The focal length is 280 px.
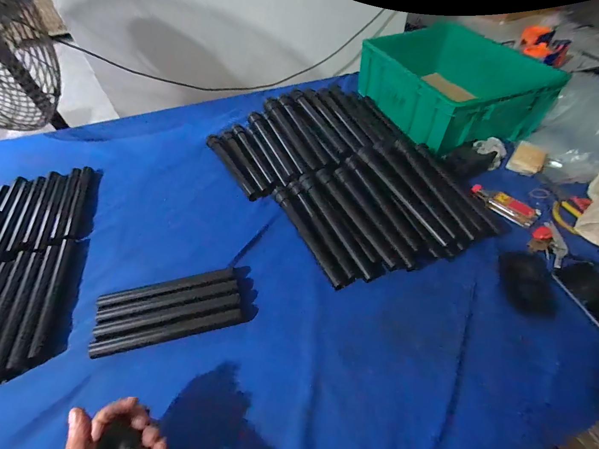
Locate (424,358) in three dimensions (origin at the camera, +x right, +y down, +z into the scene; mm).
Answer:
(182, 195, 410)

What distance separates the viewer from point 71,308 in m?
0.478

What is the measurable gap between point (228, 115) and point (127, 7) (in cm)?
65.3

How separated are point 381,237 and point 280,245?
7.40 inches

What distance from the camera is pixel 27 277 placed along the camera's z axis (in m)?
0.510

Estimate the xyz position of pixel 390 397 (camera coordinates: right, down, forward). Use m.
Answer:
(0.125, 0.237, 0.386)

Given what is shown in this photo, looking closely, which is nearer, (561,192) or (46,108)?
(561,192)

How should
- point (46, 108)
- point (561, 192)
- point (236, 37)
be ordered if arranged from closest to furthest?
point (561, 192), point (46, 108), point (236, 37)

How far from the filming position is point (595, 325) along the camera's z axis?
417 mm

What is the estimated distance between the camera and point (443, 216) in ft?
1.659

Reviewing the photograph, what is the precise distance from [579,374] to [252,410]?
49.4 centimetres

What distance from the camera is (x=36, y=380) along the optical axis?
407 millimetres

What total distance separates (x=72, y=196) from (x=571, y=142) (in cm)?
116.8

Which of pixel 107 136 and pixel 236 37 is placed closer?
pixel 107 136

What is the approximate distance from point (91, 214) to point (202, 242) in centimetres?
29.3

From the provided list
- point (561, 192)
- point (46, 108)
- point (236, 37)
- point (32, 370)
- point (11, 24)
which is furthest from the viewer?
point (236, 37)

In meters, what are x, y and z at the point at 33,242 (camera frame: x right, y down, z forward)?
(-0.530, 0.036, 0.562)

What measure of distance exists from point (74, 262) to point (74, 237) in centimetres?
6.8

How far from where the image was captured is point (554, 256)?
498 mm

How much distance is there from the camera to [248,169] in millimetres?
675

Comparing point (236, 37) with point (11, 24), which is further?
point (236, 37)

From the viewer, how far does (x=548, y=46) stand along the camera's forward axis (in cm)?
96.2

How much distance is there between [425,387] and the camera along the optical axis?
38.6 cm
